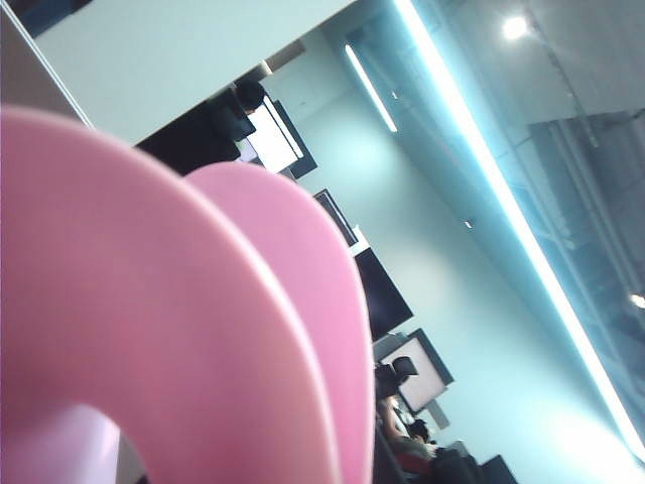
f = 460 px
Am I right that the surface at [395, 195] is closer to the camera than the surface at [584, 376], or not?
no
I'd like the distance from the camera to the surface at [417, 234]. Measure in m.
The camera is 4.72 m from the surface at [417, 234].
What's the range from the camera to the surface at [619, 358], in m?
3.56 m or so.
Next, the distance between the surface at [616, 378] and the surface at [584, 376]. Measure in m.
They're about 0.41 m apart.
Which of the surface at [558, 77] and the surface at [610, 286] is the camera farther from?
The surface at [610, 286] lies farther out.
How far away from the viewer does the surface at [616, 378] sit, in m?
Maybe 3.67 m.
